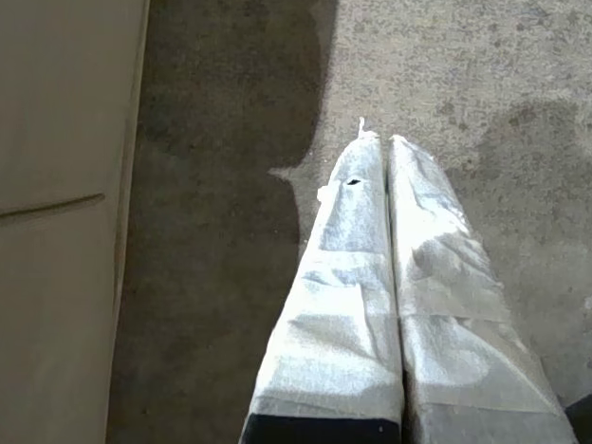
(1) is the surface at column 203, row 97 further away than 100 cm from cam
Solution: nope
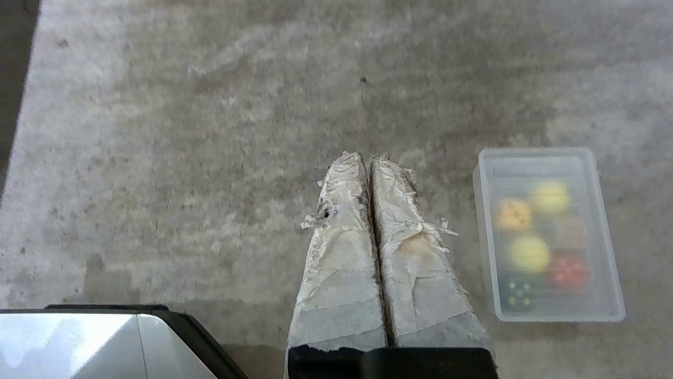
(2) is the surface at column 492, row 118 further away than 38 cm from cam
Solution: yep
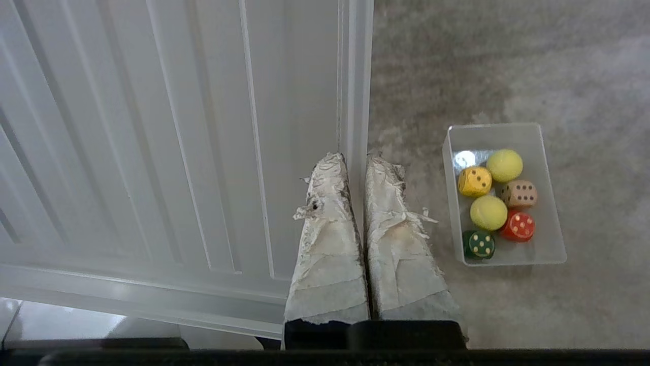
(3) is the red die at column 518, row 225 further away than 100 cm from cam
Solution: nope
